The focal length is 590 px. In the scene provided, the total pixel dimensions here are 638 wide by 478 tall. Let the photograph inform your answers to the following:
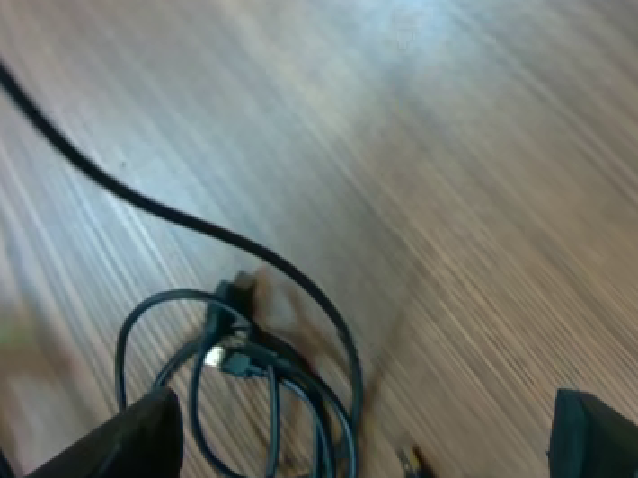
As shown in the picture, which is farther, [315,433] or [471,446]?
[315,433]

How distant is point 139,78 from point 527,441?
1.093ft

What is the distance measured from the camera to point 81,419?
17.14 inches

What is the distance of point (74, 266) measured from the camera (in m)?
0.436

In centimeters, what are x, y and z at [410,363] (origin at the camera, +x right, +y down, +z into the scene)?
(5.1, 6.8, 32.2)

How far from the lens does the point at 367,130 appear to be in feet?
1.084

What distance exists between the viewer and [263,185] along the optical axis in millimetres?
363

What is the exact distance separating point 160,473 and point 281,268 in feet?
0.877

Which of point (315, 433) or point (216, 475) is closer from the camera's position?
point (315, 433)

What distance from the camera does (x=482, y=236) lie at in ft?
0.991

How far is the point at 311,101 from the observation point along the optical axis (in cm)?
34.7

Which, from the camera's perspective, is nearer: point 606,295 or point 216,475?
point 606,295

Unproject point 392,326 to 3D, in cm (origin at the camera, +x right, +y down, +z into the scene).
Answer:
(4.2, 4.8, 32.6)

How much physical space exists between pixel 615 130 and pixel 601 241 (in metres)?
0.055

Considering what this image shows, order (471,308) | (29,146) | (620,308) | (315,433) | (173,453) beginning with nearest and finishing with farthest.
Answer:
1. (173,453)
2. (620,308)
3. (471,308)
4. (315,433)
5. (29,146)

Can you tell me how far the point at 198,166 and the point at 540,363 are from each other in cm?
23.9

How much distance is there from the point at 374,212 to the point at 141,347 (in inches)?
7.53

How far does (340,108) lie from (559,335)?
173 millimetres

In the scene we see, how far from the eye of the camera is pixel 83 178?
0.431 metres

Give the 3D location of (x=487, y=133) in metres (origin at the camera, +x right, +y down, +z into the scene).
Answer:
(0.090, -0.056, 0.299)

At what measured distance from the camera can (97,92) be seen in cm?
42.4

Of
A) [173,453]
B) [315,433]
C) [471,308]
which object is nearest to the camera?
[173,453]

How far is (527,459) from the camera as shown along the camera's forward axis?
29.4cm
